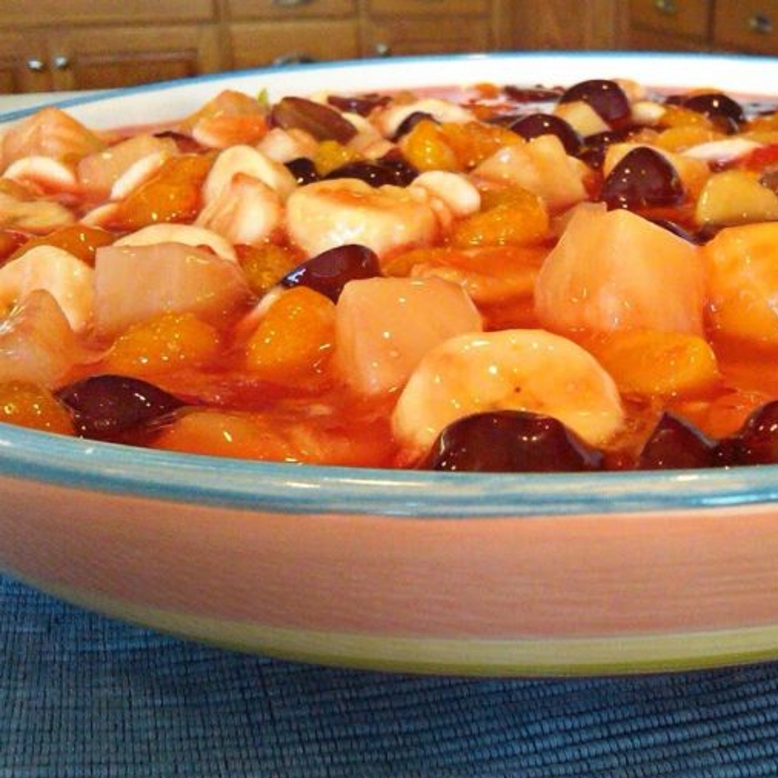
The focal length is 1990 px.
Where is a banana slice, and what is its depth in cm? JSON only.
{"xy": [508, 385], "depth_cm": 25.4}
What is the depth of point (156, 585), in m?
0.22
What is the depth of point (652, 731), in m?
0.25
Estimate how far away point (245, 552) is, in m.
0.21
